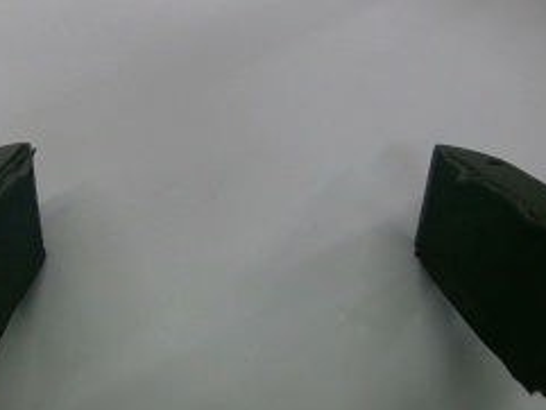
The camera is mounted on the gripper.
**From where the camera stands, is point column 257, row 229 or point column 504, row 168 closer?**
Point column 504, row 168

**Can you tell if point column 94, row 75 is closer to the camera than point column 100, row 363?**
No

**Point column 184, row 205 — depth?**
Around 10.8 centimeters

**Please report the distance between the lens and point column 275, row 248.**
Around 10.8 centimeters

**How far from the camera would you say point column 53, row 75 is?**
Around 11.6 centimeters

